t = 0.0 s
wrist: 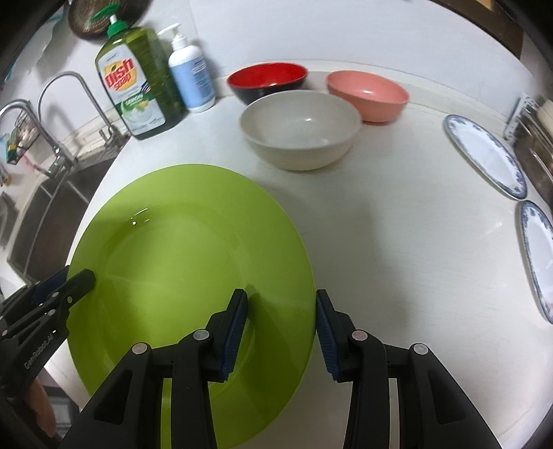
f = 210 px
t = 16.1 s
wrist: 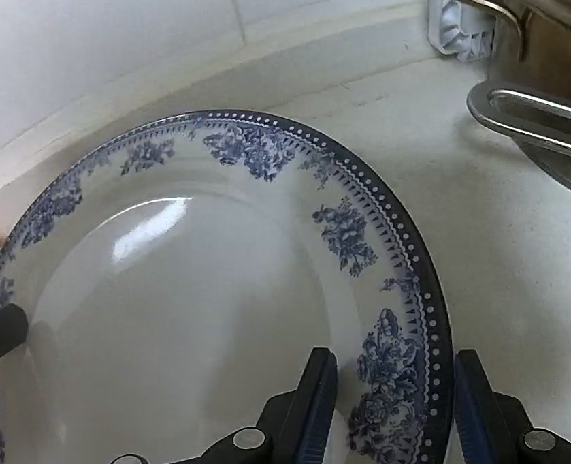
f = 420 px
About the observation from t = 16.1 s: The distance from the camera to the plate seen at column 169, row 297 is 0.141 metres.
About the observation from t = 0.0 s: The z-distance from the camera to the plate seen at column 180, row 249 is 0.149 metres.
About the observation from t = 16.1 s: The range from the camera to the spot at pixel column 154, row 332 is 0.137 metres.
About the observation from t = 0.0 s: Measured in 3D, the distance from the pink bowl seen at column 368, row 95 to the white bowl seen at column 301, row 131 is 0.153 metres.
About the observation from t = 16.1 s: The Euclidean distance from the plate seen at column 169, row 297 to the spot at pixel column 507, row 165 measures 0.183 metres.
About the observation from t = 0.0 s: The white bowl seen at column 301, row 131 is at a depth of 0.231 metres.
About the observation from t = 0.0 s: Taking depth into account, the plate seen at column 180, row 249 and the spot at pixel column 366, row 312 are 0.149 metres apart.
